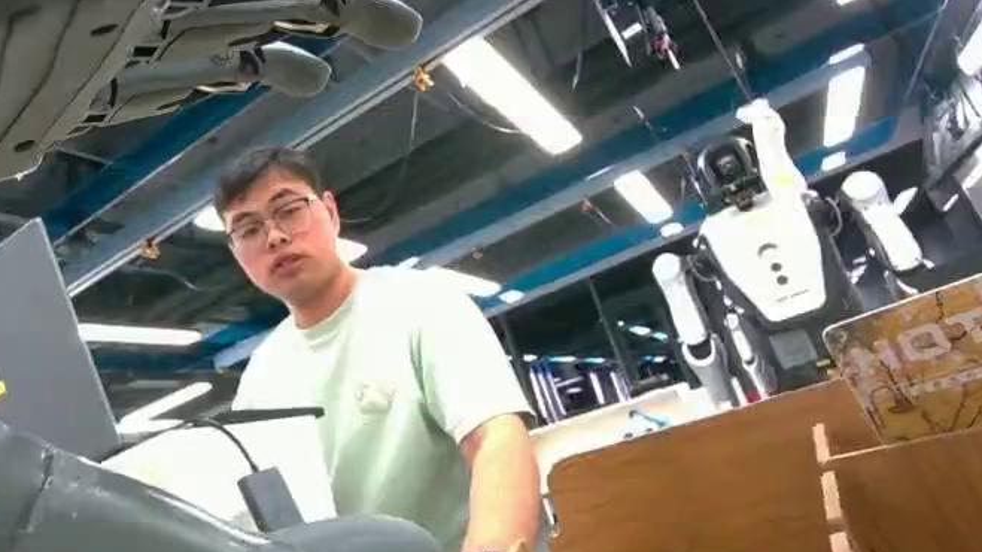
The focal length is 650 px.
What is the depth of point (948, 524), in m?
0.155
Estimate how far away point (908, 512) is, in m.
0.160
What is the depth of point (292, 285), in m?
1.012
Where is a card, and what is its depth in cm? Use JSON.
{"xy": [945, 351], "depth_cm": 15.4}
